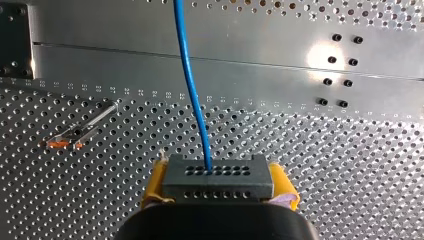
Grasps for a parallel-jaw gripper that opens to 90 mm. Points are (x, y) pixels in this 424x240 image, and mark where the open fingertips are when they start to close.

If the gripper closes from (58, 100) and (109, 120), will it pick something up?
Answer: No

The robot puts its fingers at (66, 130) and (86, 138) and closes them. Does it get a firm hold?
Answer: No

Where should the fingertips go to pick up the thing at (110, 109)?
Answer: [[51, 124], [100, 144]]

